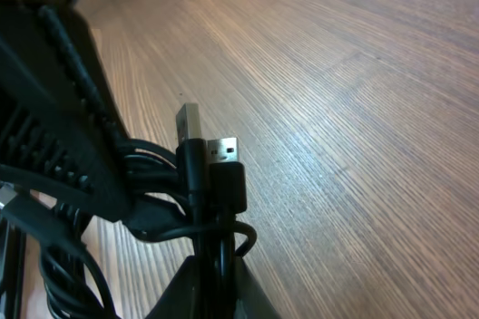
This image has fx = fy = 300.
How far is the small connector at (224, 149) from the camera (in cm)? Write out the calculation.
Actual size ≈ 1.1 cm
Opposite edges: (207, 151), (238, 149)
Apparent size = √((238 - 207)² + (151 - 149)²) = 31 px
Distance from the camera = focal length · actual size / apparent size = 300 · 1.1 / 31 = 10.6 cm
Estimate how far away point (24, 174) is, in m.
0.109
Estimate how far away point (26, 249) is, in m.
0.370
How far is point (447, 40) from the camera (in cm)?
25.5
